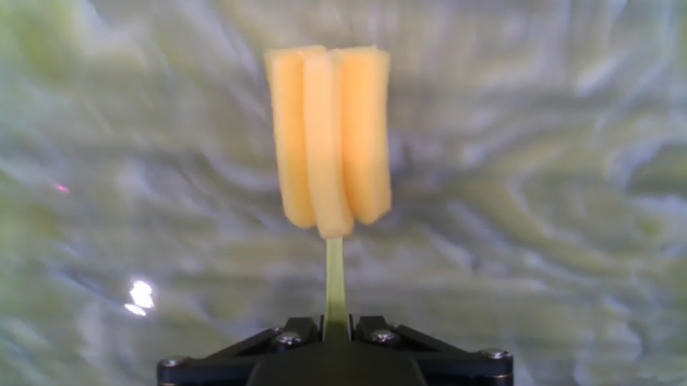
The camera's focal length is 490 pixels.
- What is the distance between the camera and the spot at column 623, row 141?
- Roughly 0.229 meters
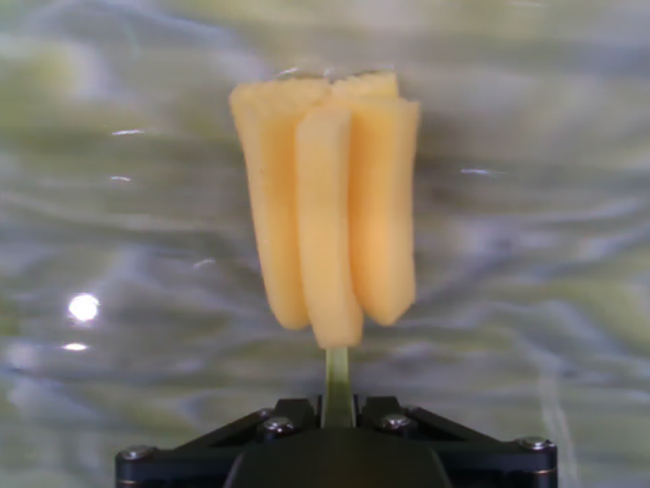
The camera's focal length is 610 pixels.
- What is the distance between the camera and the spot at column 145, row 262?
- Roughly 0.232 meters
